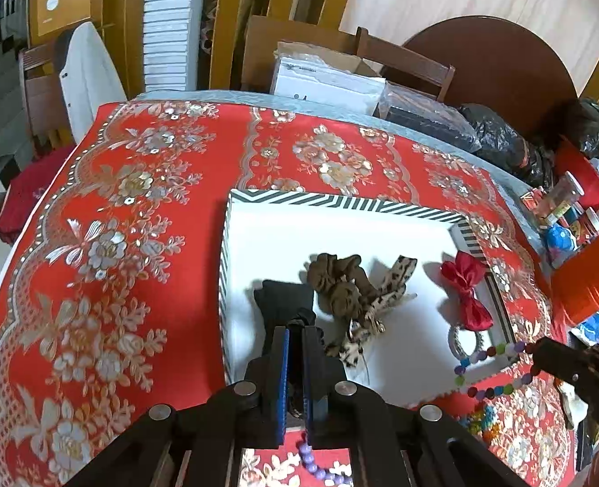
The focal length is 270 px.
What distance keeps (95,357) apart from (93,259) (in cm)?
10.7

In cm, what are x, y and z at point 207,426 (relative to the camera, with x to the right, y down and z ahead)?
(-2.4, 4.8, 5.8)

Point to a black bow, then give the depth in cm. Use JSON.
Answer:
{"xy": [285, 304], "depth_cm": 22.1}

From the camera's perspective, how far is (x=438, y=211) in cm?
34.3

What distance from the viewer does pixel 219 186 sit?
0.329 meters

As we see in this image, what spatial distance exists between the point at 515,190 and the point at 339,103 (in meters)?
0.553

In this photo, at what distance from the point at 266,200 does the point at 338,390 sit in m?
0.244

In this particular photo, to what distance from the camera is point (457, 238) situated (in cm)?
36.4

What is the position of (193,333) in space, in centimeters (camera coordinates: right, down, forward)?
(-9.3, 7.7, 21.9)

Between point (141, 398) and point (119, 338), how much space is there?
58 millimetres

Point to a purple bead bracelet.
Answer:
(319,464)

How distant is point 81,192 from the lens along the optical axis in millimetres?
278

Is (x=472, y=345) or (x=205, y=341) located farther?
(x=472, y=345)

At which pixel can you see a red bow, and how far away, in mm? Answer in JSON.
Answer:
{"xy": [466, 295], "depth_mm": 282}

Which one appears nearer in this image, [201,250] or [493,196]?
[201,250]

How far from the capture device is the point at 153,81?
33.01 inches

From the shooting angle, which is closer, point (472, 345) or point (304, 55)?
point (472, 345)

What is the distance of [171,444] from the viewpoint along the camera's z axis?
5.3 cm

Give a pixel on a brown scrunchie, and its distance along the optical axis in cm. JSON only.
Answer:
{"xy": [336, 279], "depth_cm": 26.1}

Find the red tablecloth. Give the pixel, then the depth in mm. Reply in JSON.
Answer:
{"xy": [118, 241], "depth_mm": 252}

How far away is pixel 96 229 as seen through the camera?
253 millimetres

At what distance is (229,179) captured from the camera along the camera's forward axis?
34.0cm

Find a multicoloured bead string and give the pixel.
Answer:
(490, 373)
